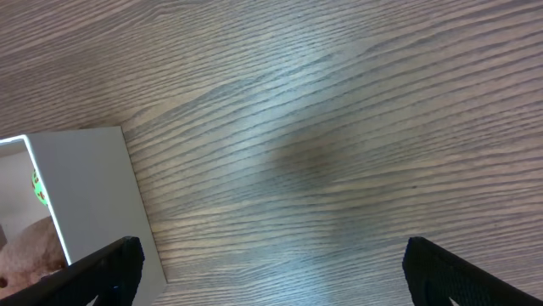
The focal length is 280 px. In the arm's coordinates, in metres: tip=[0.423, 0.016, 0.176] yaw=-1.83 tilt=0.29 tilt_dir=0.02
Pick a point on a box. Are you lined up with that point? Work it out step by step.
Box: at (78, 158)
Going straight down, the gripper lands at: (284, 160)
Error right in the image ≈ -0.168 m
Error up in the image ≈ 0.008 m
Image right, in the arm's axes = (cos(yaw), sin(yaw)) = (cos(-1.83), sin(-1.83)) = (-0.256, -0.967)
Image up, in the arm's axes = (-sin(yaw), cos(yaw)) = (0.967, -0.256)
Move = error right × image right + error up × image up = -0.168 × (-0.256, -0.967) + 0.008 × (0.967, -0.256) = (0.051, 0.160) m
New position = tip + move = (0.423, 0.016) + (0.051, 0.160) = (0.474, 0.176) m
Length of the move = √(0.051² + 0.160²) = 0.168 m
Lined up (within 0.02 m)? 0.168 ≥ 0.02, so no
